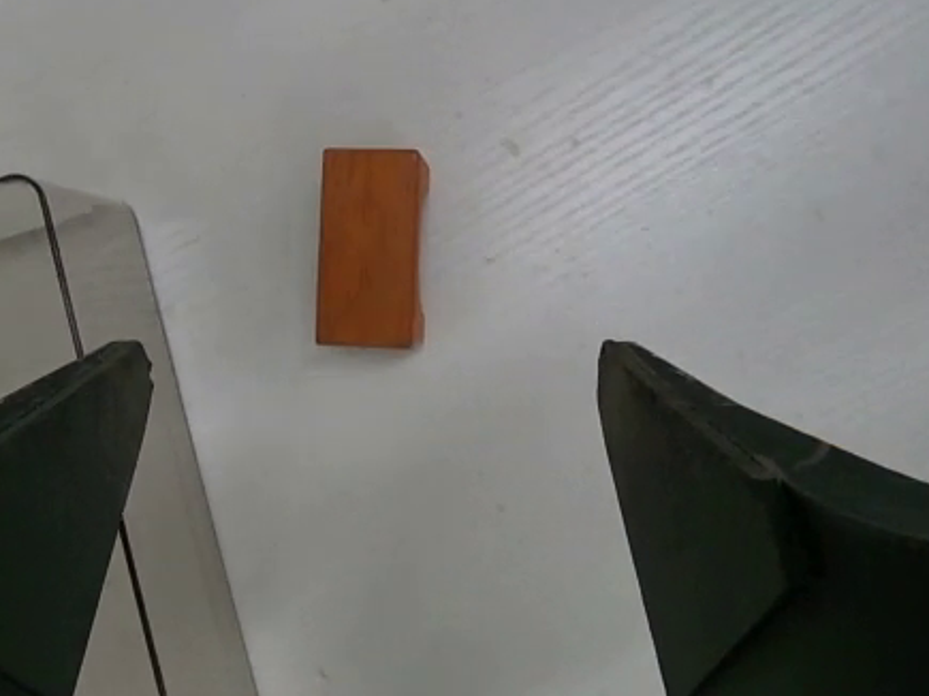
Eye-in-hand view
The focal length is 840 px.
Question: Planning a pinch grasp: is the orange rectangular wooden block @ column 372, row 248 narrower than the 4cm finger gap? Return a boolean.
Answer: True

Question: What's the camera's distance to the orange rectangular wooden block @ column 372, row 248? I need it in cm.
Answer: Approximately 24.4cm.

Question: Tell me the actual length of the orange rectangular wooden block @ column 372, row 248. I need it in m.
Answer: Approximately 0.057m.

